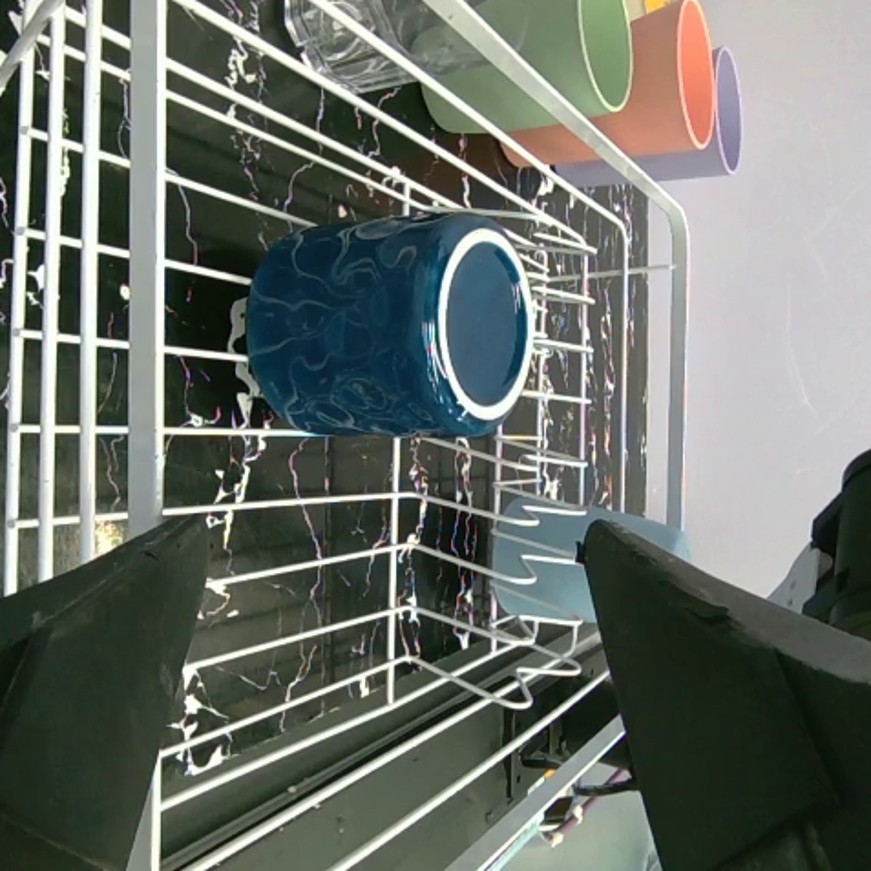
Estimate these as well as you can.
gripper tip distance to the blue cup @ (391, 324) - 112 mm
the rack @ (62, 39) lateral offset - 105 mm left
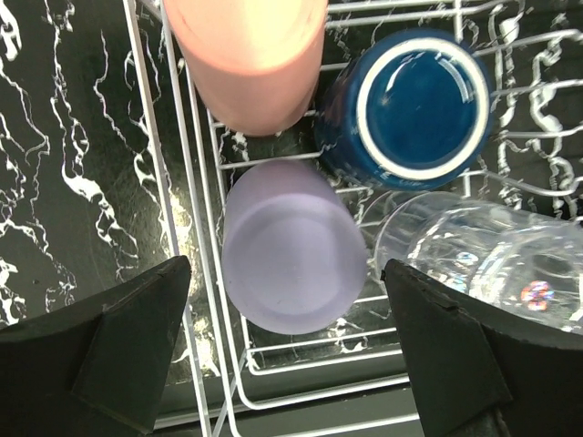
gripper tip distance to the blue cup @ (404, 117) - 100 mm
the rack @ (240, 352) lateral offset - 43 mm left
